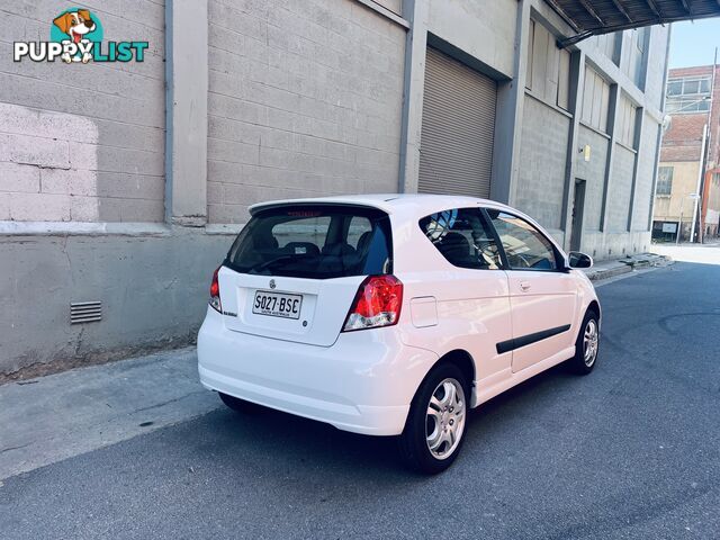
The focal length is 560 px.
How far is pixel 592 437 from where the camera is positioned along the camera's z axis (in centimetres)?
403

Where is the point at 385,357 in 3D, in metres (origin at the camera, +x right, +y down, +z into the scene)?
(0.14, 0.48, 3.04)

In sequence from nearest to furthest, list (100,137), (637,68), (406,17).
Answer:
(100,137), (406,17), (637,68)

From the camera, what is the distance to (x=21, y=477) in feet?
10.8

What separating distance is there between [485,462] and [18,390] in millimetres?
3707

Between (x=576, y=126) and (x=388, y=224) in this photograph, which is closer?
(x=388, y=224)

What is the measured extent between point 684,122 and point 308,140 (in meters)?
50.1

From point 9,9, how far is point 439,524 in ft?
16.6

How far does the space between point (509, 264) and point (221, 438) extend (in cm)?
247

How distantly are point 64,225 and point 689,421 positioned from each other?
551 cm

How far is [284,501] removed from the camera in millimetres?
3090

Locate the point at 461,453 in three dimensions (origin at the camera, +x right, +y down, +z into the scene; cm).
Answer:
(68, 123, 373)

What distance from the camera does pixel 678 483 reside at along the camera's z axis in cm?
334

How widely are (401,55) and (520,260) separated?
18.6ft

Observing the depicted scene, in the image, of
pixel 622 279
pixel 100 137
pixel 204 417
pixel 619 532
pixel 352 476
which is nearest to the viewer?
pixel 619 532

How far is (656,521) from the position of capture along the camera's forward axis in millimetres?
2926

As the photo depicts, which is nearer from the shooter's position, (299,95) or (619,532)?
(619,532)

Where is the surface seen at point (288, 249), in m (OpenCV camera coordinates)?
(-0.46, -0.13, 3.61)

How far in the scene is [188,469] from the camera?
3.45m

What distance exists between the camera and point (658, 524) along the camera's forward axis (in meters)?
2.90

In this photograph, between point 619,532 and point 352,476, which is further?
point 352,476

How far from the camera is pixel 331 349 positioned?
315cm

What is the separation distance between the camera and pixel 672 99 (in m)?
50.5
